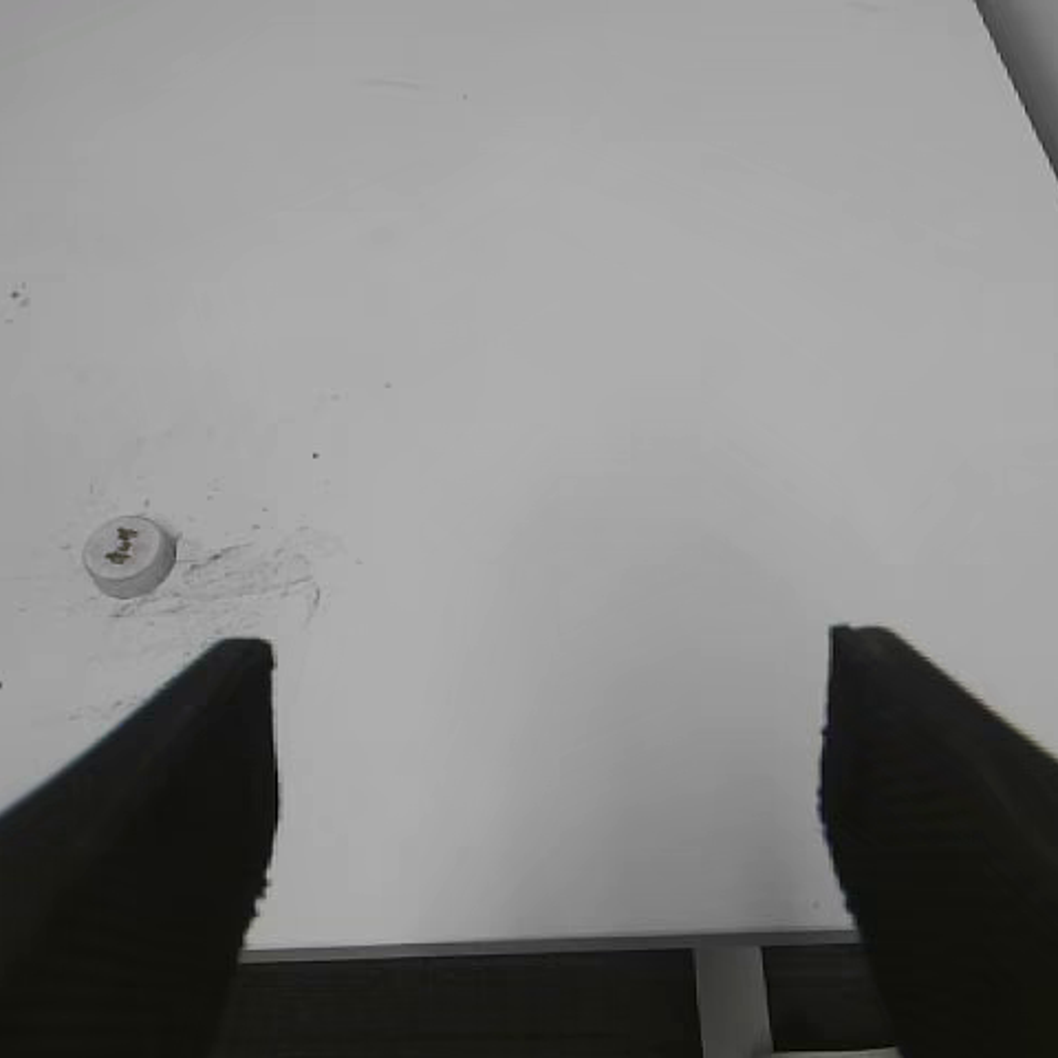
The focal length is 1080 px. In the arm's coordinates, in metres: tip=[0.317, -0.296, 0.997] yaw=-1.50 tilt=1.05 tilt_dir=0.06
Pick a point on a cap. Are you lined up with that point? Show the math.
Cap: at (131, 554)
Going straight down, the gripper lands at: (527, 1050)
Gap right in the picture ≈ -0.144 m
Gap up in the picture ≈ 0.163 m
Picture right, in the arm's axes = (cos(yaw), sin(yaw)) = (cos(-1.50), sin(-1.50)) = (0.071, -0.997)
Picture up, in the arm's axes = (-sin(yaw), cos(yaw)) = (0.997, 0.071)
Move = gap right × picture right + gap up × picture up = -0.144 × (0.071, -0.997) + 0.163 × (0.997, 0.071) = (0.152, 0.155) m
Target = tip + move = (0.317, -0.296) + (0.152, 0.155) = (0.469, -0.141) m
Distance to move = √(0.152² + 0.155²) = 0.217 m
Lined up (within 0.02 m)? 0.217 ≥ 0.02, so no
